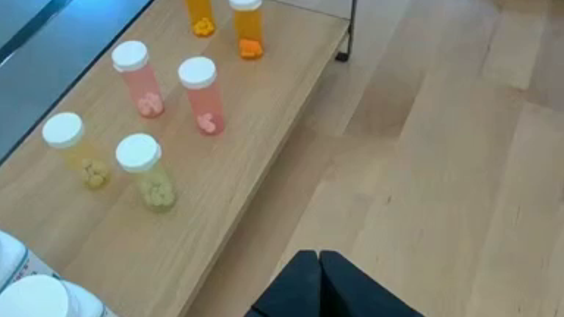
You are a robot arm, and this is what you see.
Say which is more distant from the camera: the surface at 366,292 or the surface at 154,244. surface at 154,244
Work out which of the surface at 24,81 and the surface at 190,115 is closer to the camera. surface at 190,115
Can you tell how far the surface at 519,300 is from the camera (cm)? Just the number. 34.8
